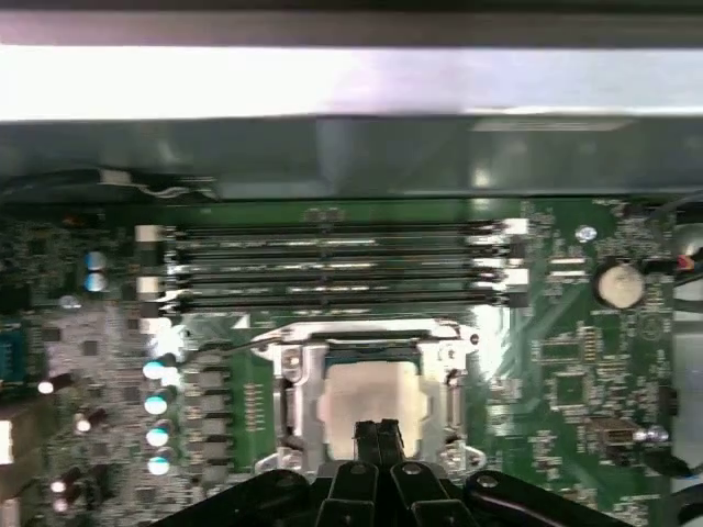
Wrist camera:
**Let me know the depth of the cpu located at <349, 399>. Use cm. Just the number.**
18.8

**Work out how far the green board located at <571, 363> is from the socket located at <294, 384>. Use cm. Just the number.**
12.8

**What is the distance between the camera and the point at <559, 412>, in cm? Just the number.**
20.2

